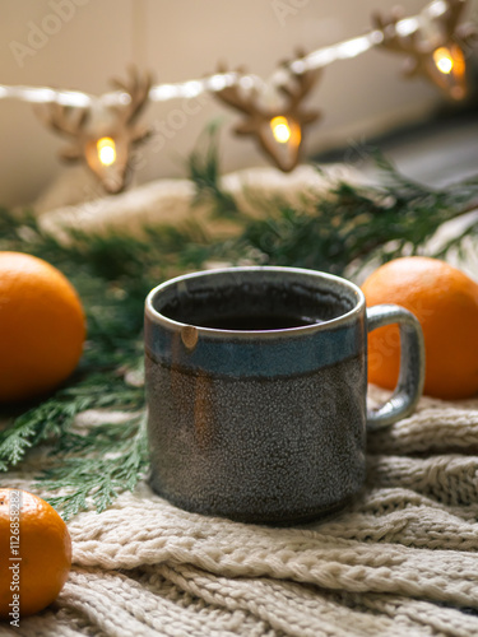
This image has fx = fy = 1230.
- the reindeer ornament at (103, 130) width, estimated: 0.060 m
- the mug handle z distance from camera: 0.498 m
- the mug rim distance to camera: 0.444 m
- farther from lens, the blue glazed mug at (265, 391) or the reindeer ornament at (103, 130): The reindeer ornament
